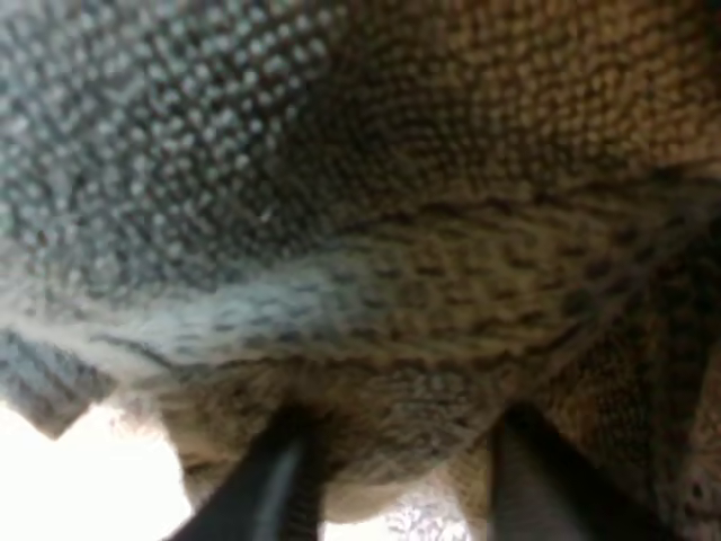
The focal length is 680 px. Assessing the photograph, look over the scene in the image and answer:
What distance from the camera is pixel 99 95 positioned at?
0.089 metres

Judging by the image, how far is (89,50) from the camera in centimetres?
8.7

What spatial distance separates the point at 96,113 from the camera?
0.294ft

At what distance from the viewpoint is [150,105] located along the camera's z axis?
9.0 centimetres
